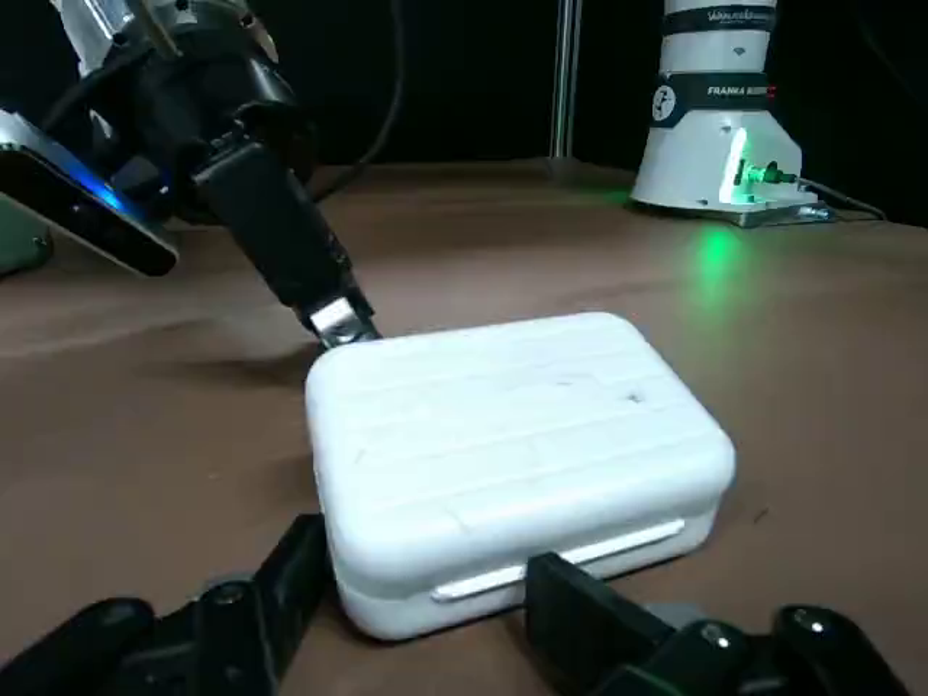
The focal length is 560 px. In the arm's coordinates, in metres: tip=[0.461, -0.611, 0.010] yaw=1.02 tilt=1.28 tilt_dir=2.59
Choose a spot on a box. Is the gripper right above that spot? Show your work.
Box: pixel (508, 437)
Where the gripper would land: (436, 538)
Error right in the picture ~ 0.019 m
Error up in the picture ~ -0.002 m
Picture right, in the arm's axes = (cos(yaw), sin(yaw)) = (cos(1.02), sin(1.02)) = (0.523, 0.852)
Picture up, in the arm's axes = (-sin(yaw), cos(yaw)) = (-0.852, 0.523)
Move = error right * picture right + error up * picture up = 0.019 * (0.523, 0.852) + (-0.002) * (-0.852, 0.523) = (0.012, 0.015) m
Target = tip + move = (0.461, -0.611) + (0.012, 0.015) = (0.473, -0.596) m
Length of the move = sqrt(0.012**2 + 0.015**2) = 0.019 m
Lined up (within 0.02 m)? 0.019 < 0.02, so yes
